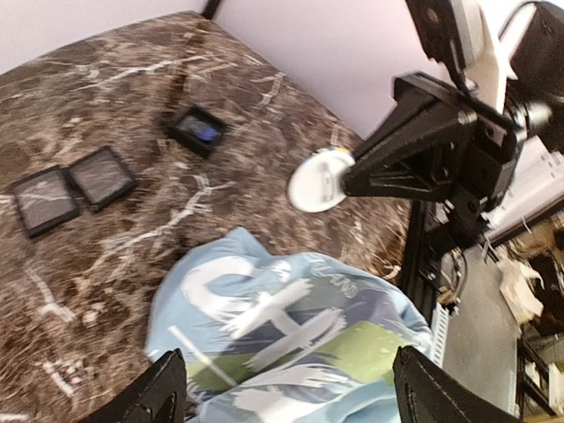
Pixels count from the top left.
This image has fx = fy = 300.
Check which of the spot at pixel [315, 194] and the spot at pixel [171, 156] is farther from the camera.
the spot at pixel [171, 156]
What's the camera depth reading for the spot at pixel [352, 113]?
70.3 centimetres
Pick the nearer of the brooch seen at [320, 182] and the spot at pixel [483, 359].
the brooch seen at [320, 182]
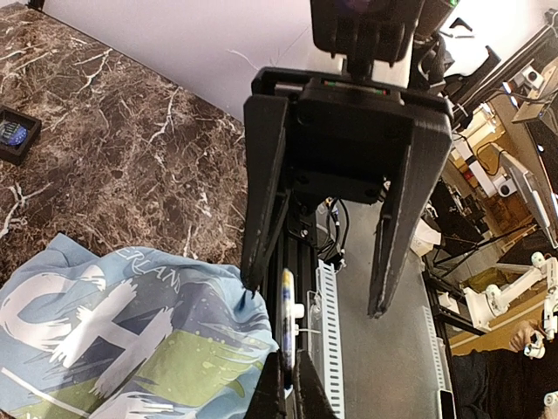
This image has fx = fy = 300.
Check which of the crumpled light blue printed shirt seen at [131, 340] and the spot at pixel [119, 14] is farther from the camera.
the spot at pixel [119, 14]
What's the camera depth reading for the brooch seen at [289, 326]?
9.1 centimetres
Pick the nearer of the spot at pixel [296, 385] and the spot at pixel [166, 238].
the spot at pixel [296, 385]
